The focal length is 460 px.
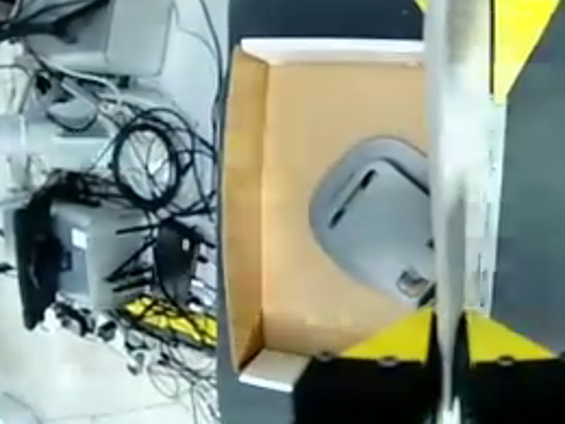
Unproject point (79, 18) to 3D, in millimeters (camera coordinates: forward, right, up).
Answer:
(943, -517, 408)

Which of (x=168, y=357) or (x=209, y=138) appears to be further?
(x=168, y=357)

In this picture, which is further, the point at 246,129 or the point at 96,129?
the point at 96,129

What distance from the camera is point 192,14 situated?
106.4 cm

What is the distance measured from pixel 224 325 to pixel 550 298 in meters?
0.222

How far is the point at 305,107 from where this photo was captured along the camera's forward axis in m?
0.272

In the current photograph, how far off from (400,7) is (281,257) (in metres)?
0.172

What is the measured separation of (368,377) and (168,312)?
1229mm

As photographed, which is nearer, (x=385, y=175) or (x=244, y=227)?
(x=385, y=175)

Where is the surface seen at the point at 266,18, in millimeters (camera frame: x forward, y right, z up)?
(279, -16, 123)

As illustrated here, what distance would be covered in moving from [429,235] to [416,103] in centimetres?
7.5

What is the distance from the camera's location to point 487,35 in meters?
0.120

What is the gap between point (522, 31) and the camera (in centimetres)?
11.4

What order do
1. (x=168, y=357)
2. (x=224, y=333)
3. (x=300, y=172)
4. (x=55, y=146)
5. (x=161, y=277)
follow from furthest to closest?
(x=168, y=357) → (x=161, y=277) → (x=55, y=146) → (x=224, y=333) → (x=300, y=172)

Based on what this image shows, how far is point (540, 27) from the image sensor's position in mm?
110

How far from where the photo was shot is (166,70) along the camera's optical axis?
1110 millimetres

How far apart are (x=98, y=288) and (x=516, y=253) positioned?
3.359ft

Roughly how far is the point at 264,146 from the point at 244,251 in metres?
0.066

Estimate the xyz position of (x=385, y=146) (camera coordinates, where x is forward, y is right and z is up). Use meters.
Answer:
(0.250, 0.058, 0.037)

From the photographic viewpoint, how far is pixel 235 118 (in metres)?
0.262

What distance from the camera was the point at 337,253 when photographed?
0.874 ft

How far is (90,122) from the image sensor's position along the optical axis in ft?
3.733

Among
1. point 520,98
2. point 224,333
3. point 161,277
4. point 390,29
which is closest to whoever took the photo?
point 520,98
